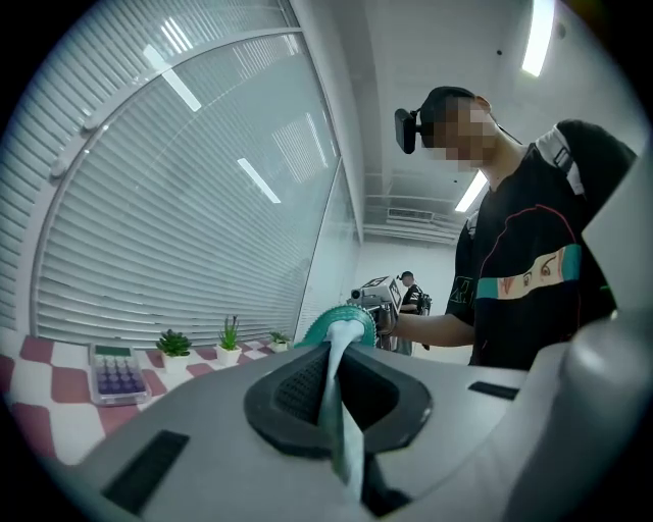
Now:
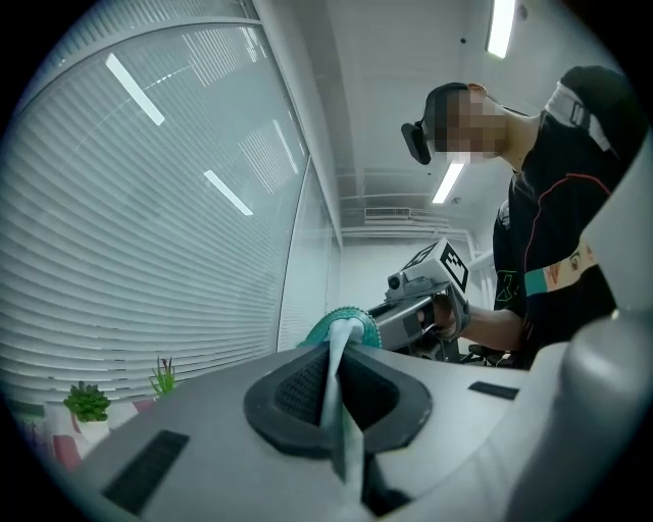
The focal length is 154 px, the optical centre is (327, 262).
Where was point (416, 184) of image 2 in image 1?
[441, 189]
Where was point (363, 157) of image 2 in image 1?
[392, 158]
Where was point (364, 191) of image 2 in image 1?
[390, 191]
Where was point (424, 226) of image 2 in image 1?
[445, 232]
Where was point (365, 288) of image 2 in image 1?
hidden
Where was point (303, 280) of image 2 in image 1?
[323, 270]
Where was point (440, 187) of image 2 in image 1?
[464, 195]
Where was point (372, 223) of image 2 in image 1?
[394, 223]
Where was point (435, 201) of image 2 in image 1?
[457, 209]
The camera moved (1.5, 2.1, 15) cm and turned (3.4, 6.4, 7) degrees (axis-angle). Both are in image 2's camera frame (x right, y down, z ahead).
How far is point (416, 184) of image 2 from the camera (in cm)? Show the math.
In image 1: (441, 189)
Lens distortion: too large to triangulate
Depth: about 235.1 cm
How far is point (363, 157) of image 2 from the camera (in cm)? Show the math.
In image 1: (392, 158)
Lens distortion: too large to triangulate
Depth: about 208.4 cm
